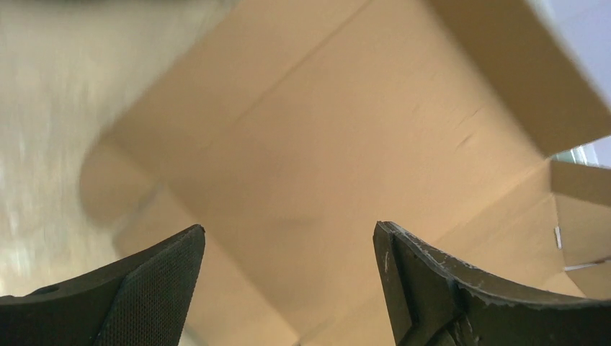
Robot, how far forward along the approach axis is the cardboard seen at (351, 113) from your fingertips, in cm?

11.1 cm

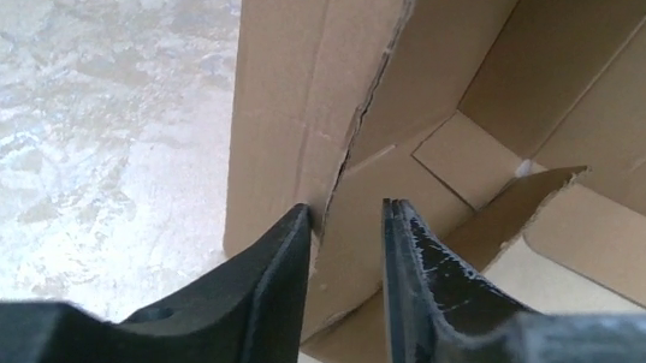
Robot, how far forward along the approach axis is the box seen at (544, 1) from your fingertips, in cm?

15.3 cm

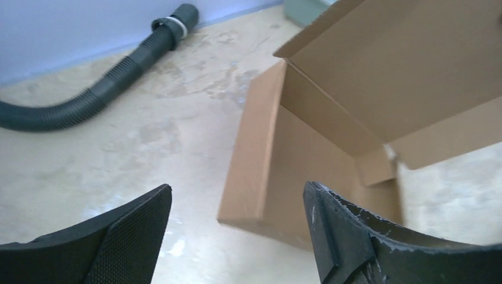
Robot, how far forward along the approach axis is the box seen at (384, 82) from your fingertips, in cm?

18.7 cm

